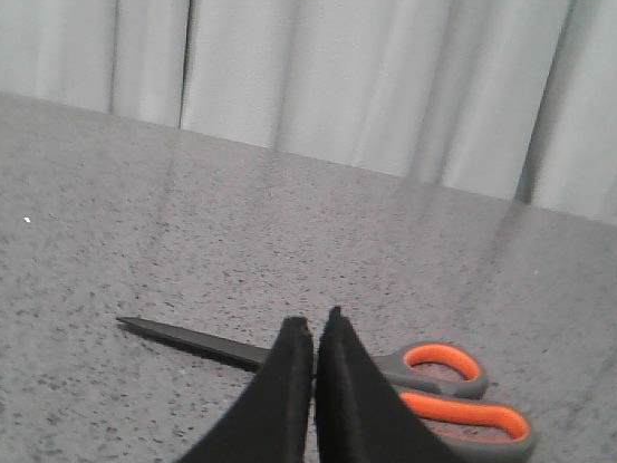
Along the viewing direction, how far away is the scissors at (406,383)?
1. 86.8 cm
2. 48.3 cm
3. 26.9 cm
3
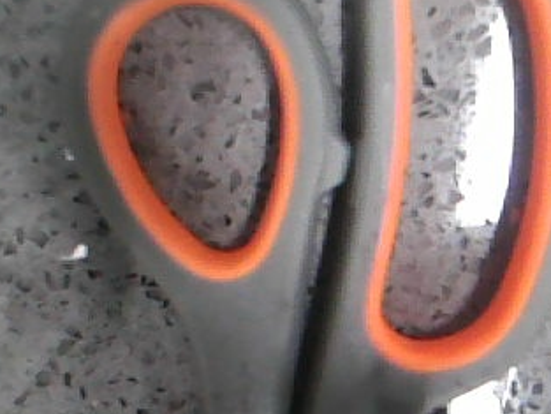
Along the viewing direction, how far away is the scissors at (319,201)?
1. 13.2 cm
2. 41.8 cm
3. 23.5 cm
1
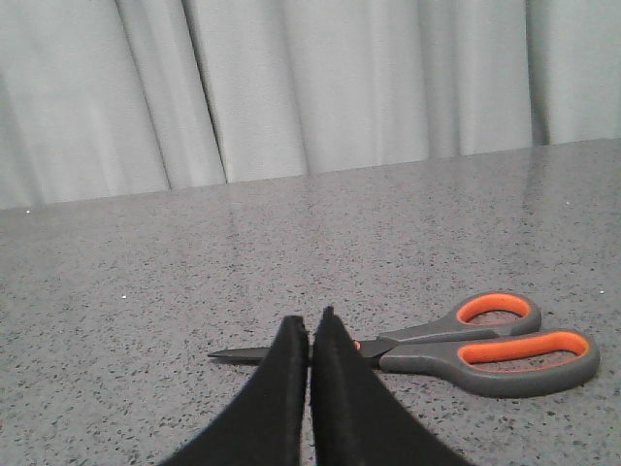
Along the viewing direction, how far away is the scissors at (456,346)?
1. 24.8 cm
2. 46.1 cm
1
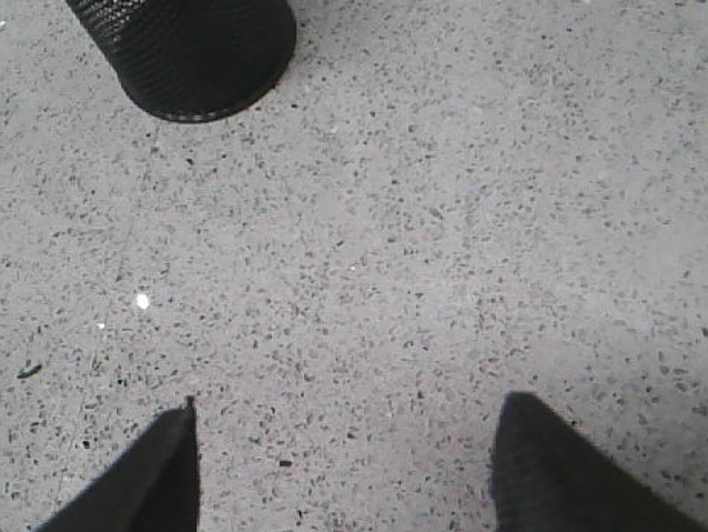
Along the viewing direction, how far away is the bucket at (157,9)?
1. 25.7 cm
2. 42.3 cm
1
